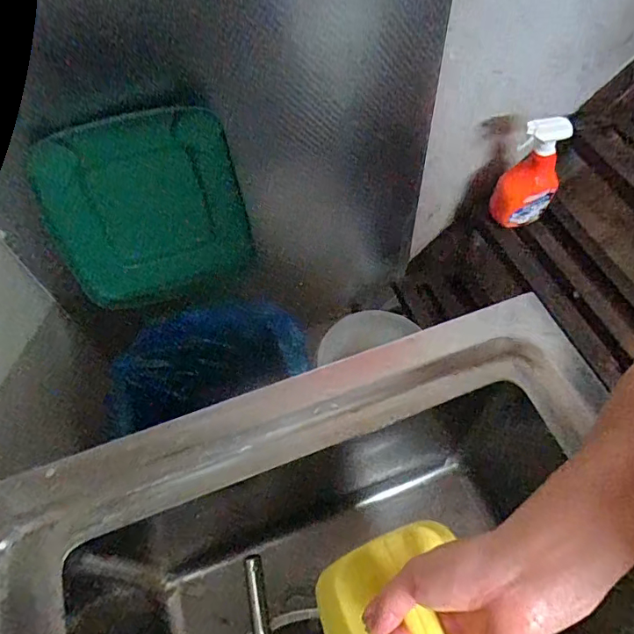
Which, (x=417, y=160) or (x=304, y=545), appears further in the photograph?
(x=417, y=160)

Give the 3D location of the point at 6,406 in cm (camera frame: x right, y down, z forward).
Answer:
(-52.5, 15.1, 84.3)

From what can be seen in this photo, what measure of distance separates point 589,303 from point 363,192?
600mm

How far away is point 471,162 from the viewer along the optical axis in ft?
4.019

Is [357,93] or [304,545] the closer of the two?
[304,545]

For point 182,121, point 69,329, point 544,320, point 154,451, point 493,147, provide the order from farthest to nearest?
point 493,147
point 69,329
point 182,121
point 544,320
point 154,451

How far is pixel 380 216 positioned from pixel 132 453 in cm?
103.7

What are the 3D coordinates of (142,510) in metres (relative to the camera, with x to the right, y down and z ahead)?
(-0.158, 0.175, 0.450)

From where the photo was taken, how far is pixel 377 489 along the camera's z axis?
71.6cm

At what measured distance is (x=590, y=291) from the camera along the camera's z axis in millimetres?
1039

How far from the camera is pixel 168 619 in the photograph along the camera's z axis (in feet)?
2.074

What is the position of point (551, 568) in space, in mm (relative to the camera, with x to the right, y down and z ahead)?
(129, 139, 275)

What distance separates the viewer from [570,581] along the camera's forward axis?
27.2 cm

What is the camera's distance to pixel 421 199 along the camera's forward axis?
1296 millimetres

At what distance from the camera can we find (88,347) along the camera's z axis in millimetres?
910

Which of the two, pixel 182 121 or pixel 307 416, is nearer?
pixel 307 416

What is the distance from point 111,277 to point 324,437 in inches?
23.53

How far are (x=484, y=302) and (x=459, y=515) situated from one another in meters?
0.673

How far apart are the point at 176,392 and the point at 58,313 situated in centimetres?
25.3

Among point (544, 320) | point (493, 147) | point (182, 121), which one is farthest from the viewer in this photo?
point (493, 147)

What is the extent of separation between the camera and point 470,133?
1.117 meters

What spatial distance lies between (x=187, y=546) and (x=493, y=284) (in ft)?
3.040

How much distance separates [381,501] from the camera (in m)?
0.716
